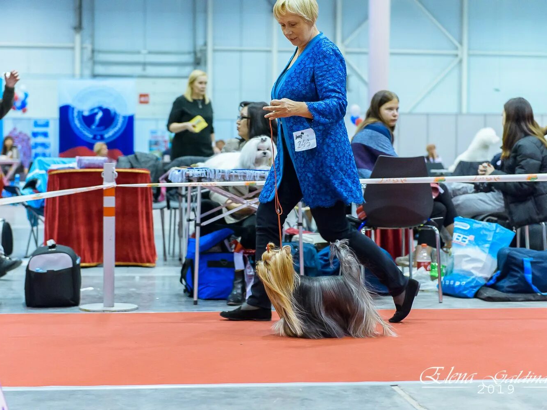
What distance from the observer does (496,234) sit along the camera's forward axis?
3894 millimetres

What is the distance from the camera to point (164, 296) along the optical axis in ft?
12.6

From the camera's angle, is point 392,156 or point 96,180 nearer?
point 392,156

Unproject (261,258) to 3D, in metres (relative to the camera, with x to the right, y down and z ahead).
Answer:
(-0.04, 0.19, 2.66)

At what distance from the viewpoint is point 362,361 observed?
223 cm

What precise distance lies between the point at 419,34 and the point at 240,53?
3928 mm

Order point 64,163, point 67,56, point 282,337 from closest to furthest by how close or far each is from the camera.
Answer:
point 282,337 → point 64,163 → point 67,56

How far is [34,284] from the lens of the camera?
345 centimetres

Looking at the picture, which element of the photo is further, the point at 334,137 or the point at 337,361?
the point at 334,137

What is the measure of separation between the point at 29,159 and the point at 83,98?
145 inches

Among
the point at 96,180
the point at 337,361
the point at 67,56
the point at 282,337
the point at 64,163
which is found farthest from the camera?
the point at 67,56

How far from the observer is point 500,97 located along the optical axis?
16.3 metres

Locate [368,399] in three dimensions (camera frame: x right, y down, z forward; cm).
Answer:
(23, 47, 179)

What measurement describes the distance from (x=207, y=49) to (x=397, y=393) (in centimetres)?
1447

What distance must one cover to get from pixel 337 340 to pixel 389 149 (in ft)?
5.48

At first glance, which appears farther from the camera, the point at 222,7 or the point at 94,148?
the point at 222,7

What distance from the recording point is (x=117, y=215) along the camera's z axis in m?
5.07

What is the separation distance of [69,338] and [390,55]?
14248 millimetres

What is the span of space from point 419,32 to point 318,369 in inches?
589

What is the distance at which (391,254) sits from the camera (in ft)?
15.8

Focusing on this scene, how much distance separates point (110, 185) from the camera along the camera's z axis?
3272mm

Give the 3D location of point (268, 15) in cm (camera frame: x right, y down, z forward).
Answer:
(-12, -409, 1589)

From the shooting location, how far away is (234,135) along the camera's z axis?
16.0 m
